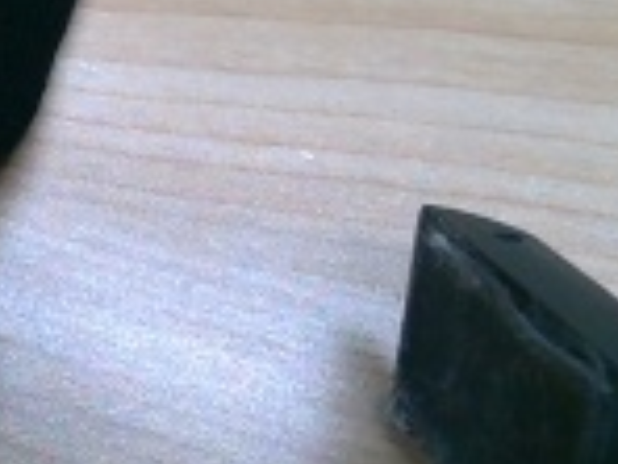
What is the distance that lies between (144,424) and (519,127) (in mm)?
68

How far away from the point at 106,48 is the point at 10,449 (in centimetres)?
6.0

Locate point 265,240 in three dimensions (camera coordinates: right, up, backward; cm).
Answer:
(-0.6, -0.1, -11.8)

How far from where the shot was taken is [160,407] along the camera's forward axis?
0.104 metres

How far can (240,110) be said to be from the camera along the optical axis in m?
0.128

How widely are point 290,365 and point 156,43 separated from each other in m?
0.052

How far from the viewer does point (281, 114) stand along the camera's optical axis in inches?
5.06

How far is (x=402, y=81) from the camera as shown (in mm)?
136

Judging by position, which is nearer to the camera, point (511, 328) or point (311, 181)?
point (511, 328)

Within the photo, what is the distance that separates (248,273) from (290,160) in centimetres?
1.8

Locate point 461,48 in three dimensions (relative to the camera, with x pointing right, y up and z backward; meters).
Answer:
(0.021, 0.027, -0.141)

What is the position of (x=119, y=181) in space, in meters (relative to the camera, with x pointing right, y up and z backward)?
(-0.025, 0.007, -0.118)

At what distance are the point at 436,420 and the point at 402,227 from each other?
3.5cm

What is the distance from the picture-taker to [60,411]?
10.1 cm

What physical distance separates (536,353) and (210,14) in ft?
0.260

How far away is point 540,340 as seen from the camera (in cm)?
7.6

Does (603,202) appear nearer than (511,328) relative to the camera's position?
No

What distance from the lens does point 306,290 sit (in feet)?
0.379

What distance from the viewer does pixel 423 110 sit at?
0.439 ft

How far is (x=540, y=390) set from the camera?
0.249 feet
